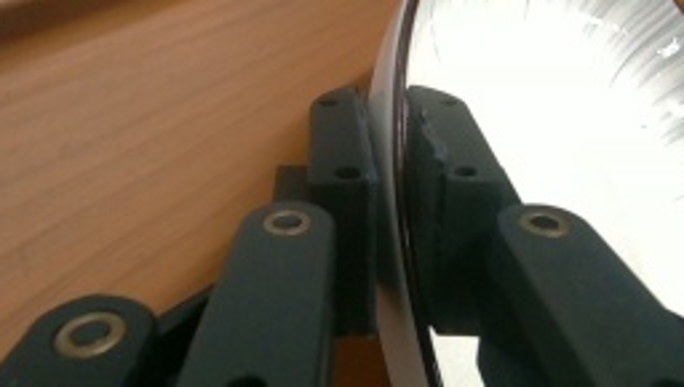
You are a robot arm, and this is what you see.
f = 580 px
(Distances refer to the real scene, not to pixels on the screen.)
The spot at column 559, row 278 lies at a distance from the spot at column 313, row 260 of about 2.9 centimetres.
Out of the spot at column 383, row 297 and the spot at column 570, row 238, closest to the camera is the spot at column 570, row 238.
Checking the spot at column 559, row 278 against the spot at column 169, row 73, the one with less depth is the spot at column 559, row 278.
The spot at column 570, row 238 lies at a distance from the spot at column 169, row 73 of about 9.4 centimetres.
From where the picture was taken, the spot at column 156, row 169 is about 12.2 centimetres away.
